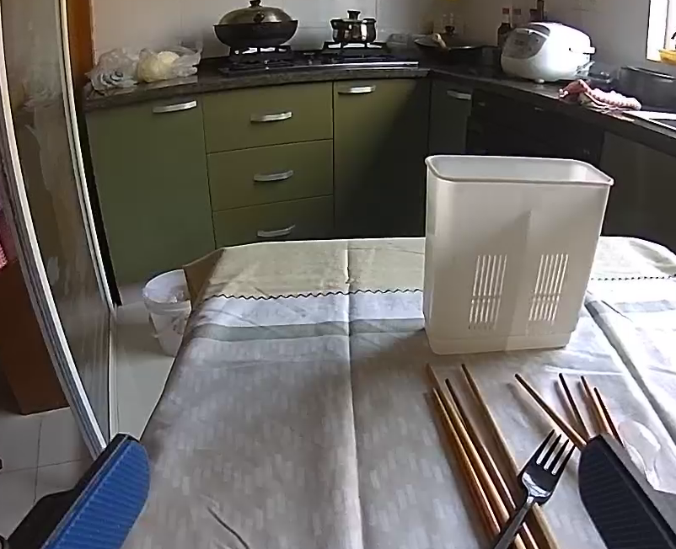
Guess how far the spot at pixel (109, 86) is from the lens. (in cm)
165.3 cm
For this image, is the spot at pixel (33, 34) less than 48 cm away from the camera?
no
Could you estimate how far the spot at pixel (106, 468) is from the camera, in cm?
9.4 cm
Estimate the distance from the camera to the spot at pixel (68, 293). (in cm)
109.7 cm
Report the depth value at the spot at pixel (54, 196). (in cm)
108.3 cm
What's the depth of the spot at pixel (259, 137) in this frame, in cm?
176.1 cm
